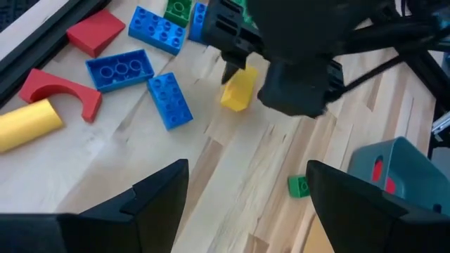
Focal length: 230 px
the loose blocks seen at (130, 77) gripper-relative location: Left: 123 mm; up: 21 mm; forward: 170 mm
